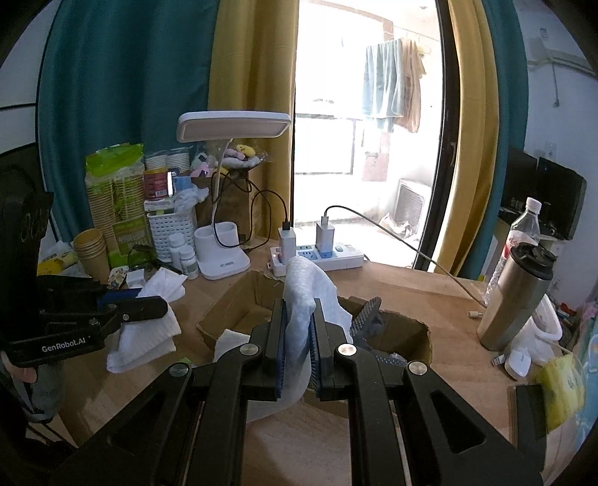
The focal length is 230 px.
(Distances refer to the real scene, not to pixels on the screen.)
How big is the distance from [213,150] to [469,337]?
661 millimetres

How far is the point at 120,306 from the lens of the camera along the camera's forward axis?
5.10 inches

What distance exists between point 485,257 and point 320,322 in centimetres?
119.6

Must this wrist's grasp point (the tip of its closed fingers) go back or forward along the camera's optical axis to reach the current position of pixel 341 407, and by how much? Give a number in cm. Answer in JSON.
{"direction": "forward", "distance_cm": 5.1}

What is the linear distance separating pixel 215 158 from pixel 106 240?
31.5 centimetres

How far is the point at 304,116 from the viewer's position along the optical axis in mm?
1857

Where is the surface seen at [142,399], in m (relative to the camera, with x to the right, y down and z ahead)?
(-0.048, 0.048, 0.047)

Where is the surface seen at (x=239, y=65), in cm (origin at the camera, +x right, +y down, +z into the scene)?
(-14.1, -44.8, 43.7)

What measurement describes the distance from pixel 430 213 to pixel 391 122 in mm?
741

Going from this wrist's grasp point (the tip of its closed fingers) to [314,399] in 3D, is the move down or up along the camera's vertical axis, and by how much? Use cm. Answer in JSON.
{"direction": "down", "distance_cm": 12.4}

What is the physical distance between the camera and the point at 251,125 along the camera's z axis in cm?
26.7

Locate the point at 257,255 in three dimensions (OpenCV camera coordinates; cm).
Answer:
(-8.5, 2.4, 50.6)

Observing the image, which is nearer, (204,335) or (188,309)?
(204,335)

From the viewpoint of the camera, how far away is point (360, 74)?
1404 mm

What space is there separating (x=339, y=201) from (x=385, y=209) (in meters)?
0.452

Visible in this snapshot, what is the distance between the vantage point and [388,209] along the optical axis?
2.043 meters

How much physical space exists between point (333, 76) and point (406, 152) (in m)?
0.849

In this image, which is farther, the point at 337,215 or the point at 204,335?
the point at 337,215

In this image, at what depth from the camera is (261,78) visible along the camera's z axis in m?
0.478

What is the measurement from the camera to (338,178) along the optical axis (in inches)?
82.81

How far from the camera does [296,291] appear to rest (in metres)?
0.112

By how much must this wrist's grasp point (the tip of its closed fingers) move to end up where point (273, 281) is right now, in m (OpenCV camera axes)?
(-0.034, 0.016, 0.196)

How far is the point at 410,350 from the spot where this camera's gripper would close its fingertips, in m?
0.220

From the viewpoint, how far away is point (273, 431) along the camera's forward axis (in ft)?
0.614

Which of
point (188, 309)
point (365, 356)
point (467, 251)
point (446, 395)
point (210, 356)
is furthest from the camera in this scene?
point (467, 251)

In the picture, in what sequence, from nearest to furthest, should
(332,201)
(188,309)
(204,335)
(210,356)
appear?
(204,335), (210,356), (188,309), (332,201)

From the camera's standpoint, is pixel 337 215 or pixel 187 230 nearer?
pixel 187 230
